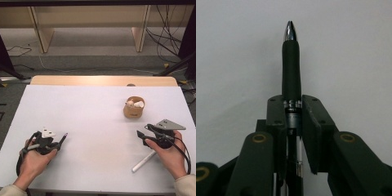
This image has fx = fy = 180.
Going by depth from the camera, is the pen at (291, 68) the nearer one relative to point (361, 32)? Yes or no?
yes
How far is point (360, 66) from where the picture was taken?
around 5.7 inches
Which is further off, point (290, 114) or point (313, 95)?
point (313, 95)
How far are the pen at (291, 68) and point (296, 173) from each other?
around 2.1 inches
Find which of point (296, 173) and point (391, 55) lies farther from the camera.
point (391, 55)
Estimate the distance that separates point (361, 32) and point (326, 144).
around 4.8 inches
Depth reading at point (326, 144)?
around 2.8 inches
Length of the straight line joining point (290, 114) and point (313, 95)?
around 1.8 inches
